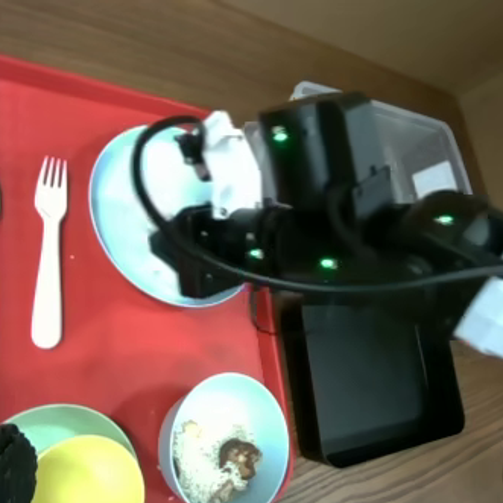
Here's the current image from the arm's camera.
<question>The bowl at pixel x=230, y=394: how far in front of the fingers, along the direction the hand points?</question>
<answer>about 30.3 cm</answer>
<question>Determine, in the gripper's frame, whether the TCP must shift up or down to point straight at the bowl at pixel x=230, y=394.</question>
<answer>down</answer>
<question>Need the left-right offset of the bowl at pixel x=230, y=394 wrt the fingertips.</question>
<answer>left 3.8 cm</answer>
